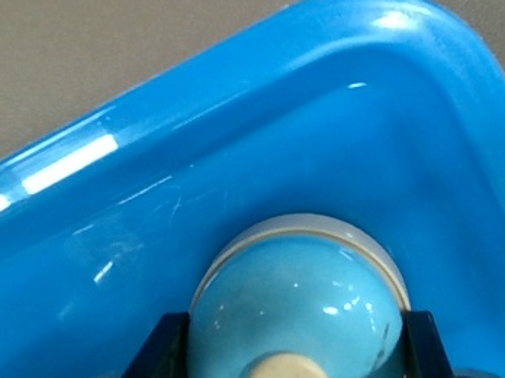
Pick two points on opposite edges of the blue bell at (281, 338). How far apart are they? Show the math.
Real span ≈ 5.3 cm
Edges: (188, 331), (402, 348)
Span in pixels = √((402 − 188)² + (348 − 331)²) = 215 px
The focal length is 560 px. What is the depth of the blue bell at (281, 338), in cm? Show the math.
Depth = focal length × real span / span in pixels = 560 × 5.3 / 215 = 13.8 cm
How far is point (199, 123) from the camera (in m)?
0.14
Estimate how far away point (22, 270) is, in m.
0.17
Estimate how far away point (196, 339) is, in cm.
13.8
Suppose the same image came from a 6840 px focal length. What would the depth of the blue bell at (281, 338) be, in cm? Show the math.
Depth = focal length × real span / span in pixels = 6840 × 5.3 / 215 = 168.6 cm
